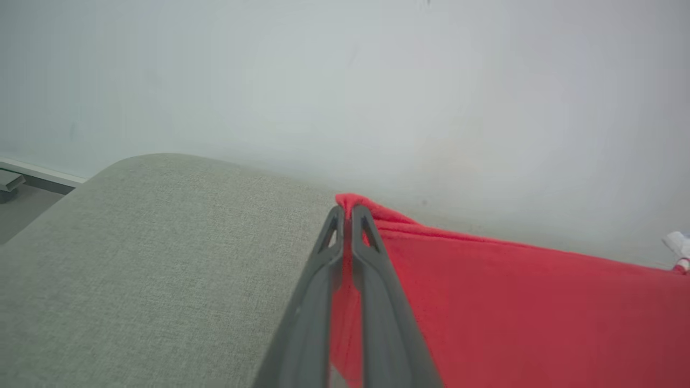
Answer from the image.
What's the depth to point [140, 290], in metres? Estimated at 0.183 m.
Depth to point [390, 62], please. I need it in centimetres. It's roughly 39.1 cm from the lens.
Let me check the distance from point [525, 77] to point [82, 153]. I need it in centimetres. I get 83.7 cm.
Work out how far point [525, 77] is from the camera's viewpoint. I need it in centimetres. 39.0 cm.
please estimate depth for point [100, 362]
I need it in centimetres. I'd say 14.7 cm.
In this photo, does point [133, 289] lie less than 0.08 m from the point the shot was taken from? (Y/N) N
